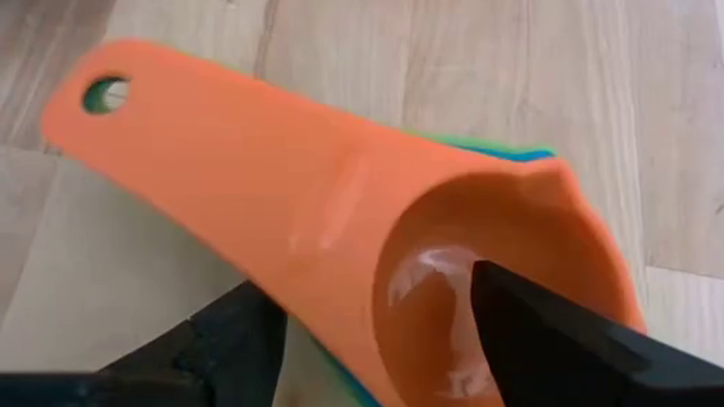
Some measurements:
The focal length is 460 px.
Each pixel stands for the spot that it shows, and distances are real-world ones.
Input: Judging from the image, how far is point <691, 256> from point <619, 125>?
Output: About 0.053 m.
Input: Estimate depth: point <333, 164>.
Output: Somewhere near 0.081 m.
Input: From point <410, 146>, how far is point <563, 378>?
Output: Roughly 0.045 m in a straight line.
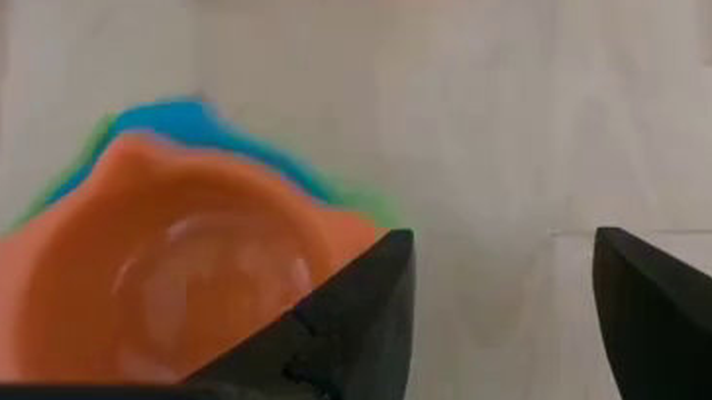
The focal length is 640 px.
Input: Judging from the image, how far is point <505, 361> from point <552, 93>?
Output: About 0.071 m.
Input: Estimate depth: point <387, 53>.
Output: Somewhere near 0.167 m.
Input: From point <695, 0>, how far is point <93, 38>?
Output: Roughly 0.164 m in a straight line.
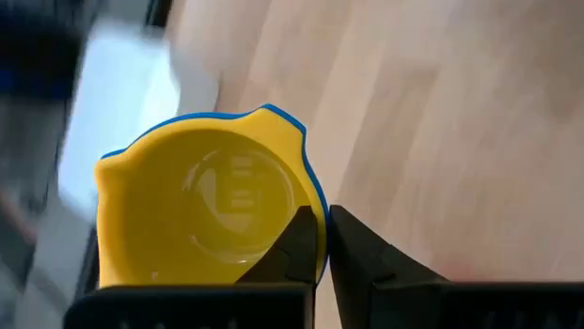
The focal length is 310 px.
Input: Judging from the image, how far is point <481, 73> from point <213, 169>?
Output: About 0.220 m.
Input: Estimate depth: point <213, 169>.
Output: Somewhere near 0.126 m.
Input: From point <263, 34>, how far is point <401, 169>?
Output: Roughly 0.204 m in a straight line.
